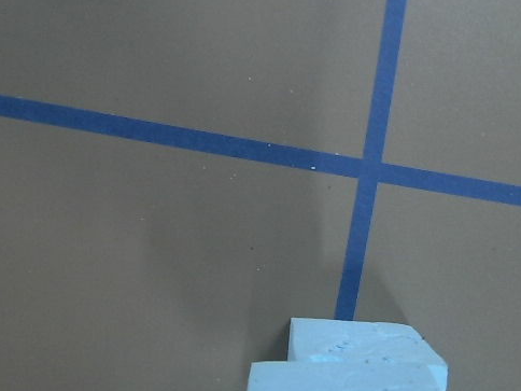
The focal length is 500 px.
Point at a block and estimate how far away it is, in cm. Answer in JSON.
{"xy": [315, 339], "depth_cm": 21.9}
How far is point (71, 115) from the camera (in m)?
0.239
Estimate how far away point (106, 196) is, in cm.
24.2
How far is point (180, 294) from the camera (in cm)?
24.7
